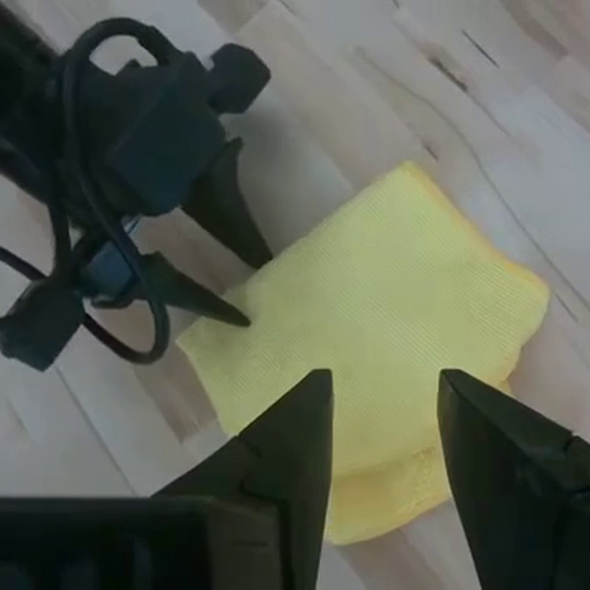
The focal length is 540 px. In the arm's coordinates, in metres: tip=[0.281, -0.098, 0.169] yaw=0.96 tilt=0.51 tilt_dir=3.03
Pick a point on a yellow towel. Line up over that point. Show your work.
Yellow towel: pixel (389, 300)
Where the gripper would land: (444, 361)
Offset right in the image ≈ -0.028 m
Offset up in the image ≈ 0.033 m
Image right, in the arm's axes = (cos(yaw), sin(yaw)) = (cos(0.96), sin(0.96)) = (0.574, 0.819)
Image up, in the arm's axes = (-sin(yaw), cos(yaw)) = (-0.819, 0.574)
Move = offset right * image right + offset up * image up = -0.028 * (0.574, 0.819) + 0.033 * (-0.819, 0.574) = (-0.043, -0.004) m
Target = tip + move = (0.281, -0.098) + (-0.043, -0.004) = (0.238, -0.102) m
Distance to move = sqrt((-0.043)^2 + (-0.004)^2) = 0.043 m
Lined up to begin with (within 0.02 m)? 0.043 >= 0.02, so no
